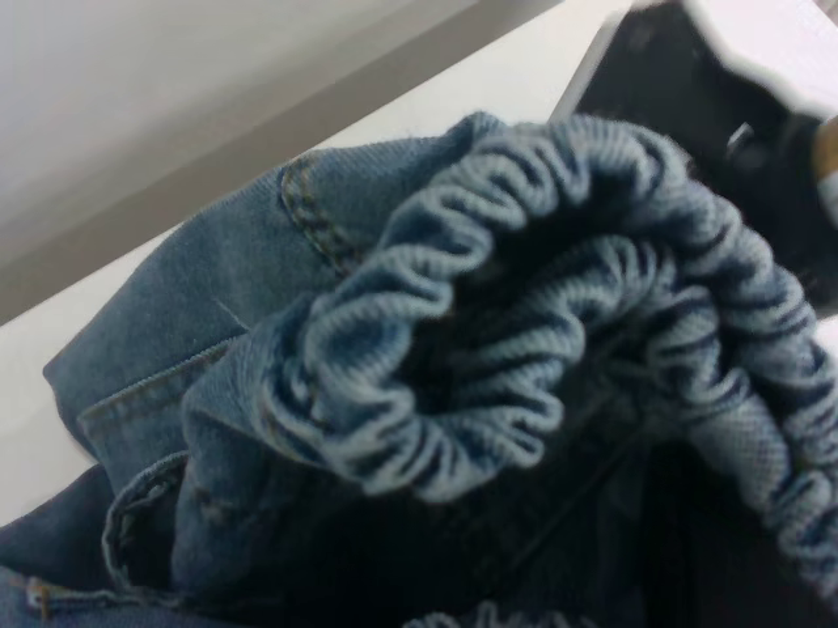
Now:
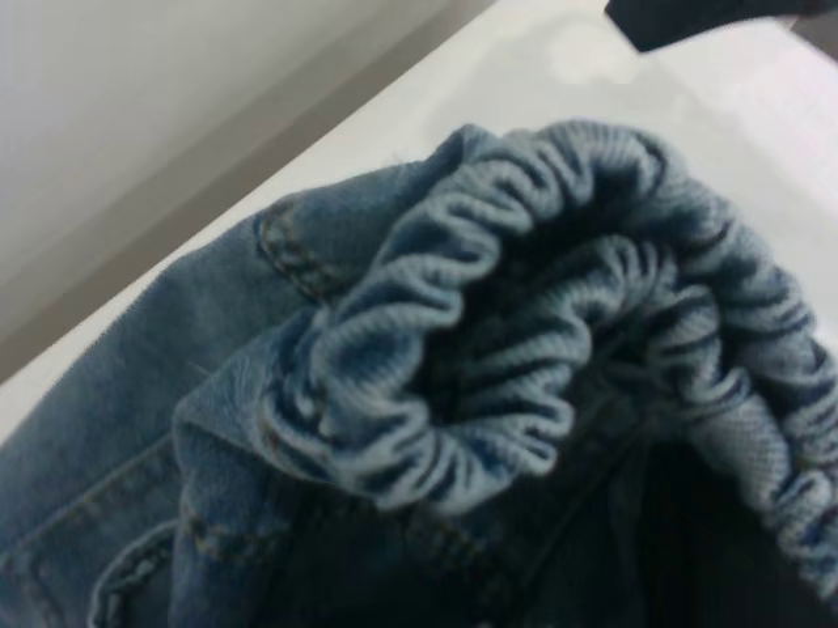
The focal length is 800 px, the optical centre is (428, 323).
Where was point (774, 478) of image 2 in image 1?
moved
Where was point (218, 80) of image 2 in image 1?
[361, 0]
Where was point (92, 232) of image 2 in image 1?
[226, 118]
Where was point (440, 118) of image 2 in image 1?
[551, 71]
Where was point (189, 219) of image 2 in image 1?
[303, 122]
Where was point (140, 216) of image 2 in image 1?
[266, 112]
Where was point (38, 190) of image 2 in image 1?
[201, 71]
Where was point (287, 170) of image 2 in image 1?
[415, 94]
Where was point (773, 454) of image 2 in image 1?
moved
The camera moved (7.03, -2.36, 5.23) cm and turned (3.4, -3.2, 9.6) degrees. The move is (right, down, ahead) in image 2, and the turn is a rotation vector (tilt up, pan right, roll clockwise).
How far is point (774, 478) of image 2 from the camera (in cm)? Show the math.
Match in image 1: it moved, so can't triangulate
Depth by eye ≈ 9.5 cm
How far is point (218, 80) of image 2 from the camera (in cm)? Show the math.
Match in image 1: (361, 0)
Lens distortion: small
Corrected for the turn = (361, 0) rotated by (-3.4, 3.2, -9.6) degrees = (359, 67)
Parallax in x = 359 - 218 = 141 px
Pixels from centre = 359 - 428 = -69 px
Depth = (focal length × move right - pixels from centre × move ahead) / parallax = (800 × 7.03 - (-69) × 5.23) / 141 = (5624 - (-360.87)) / 141 = 5984.87 / 141 = 42.4 cm
